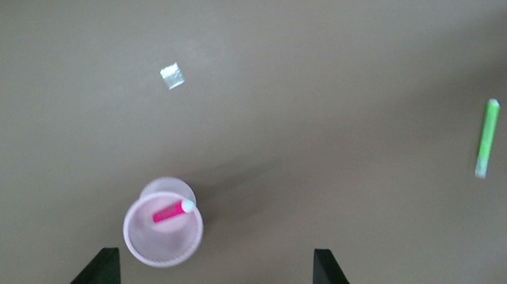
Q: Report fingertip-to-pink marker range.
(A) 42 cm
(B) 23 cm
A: (B) 23 cm
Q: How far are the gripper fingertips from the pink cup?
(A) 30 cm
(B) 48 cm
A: (A) 30 cm
